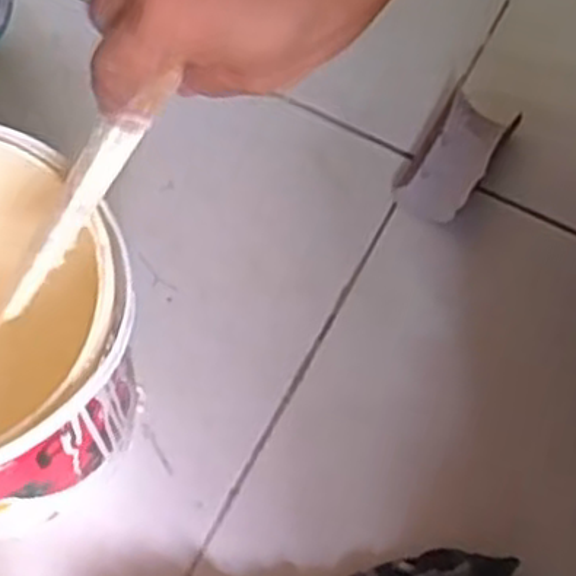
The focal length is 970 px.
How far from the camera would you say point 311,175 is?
0.67m

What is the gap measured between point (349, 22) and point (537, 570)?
0.38 metres

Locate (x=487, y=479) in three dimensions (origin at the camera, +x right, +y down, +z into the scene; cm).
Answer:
(12.4, 11.9, 60.0)

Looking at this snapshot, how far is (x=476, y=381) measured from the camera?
0.63m

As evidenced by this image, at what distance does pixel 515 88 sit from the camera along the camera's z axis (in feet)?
2.33

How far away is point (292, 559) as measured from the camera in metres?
0.57

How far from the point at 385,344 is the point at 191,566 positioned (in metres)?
0.19

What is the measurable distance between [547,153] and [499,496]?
24.9cm

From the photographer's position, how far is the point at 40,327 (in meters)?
0.56

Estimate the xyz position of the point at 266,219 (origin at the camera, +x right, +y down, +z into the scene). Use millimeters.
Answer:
(-15, -46, 664)

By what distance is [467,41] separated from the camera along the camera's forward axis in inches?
28.42

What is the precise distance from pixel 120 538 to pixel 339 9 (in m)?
0.36

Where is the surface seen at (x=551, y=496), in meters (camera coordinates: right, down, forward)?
(0.163, 0.130, 0.598)

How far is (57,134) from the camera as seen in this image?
2.328 ft

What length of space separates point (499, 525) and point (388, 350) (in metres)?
0.13

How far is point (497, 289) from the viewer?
654 mm

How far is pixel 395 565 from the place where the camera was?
55.8cm
